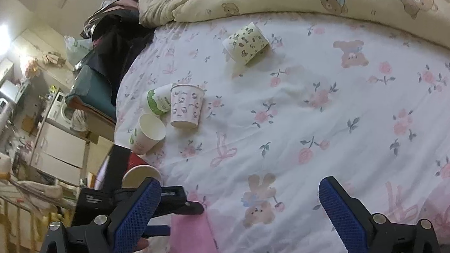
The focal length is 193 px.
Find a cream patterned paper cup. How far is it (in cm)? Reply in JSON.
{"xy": [248, 44], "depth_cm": 32.9}
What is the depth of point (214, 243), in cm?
23.3
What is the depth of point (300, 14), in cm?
34.6
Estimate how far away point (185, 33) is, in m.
0.61
